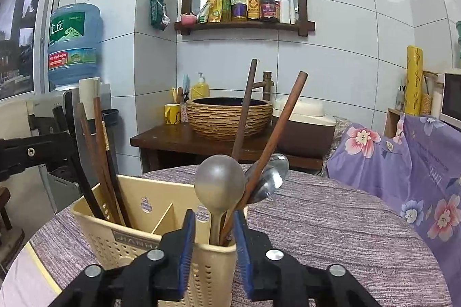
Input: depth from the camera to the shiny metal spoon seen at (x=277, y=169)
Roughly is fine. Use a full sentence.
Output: The camera is separated from the shiny metal spoon seen at (x=277, y=169) by 154 millimetres.
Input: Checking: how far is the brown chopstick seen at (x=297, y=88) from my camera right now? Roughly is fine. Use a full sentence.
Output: The depth of the brown chopstick seen at (x=297, y=88) is 133 millimetres.
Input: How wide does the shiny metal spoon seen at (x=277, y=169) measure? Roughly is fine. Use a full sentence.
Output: The shiny metal spoon seen at (x=277, y=169) is roughly 17 millimetres across.
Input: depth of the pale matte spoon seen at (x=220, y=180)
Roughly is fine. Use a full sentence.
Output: The pale matte spoon seen at (x=220, y=180) appears at a camera distance of 139 millimetres.
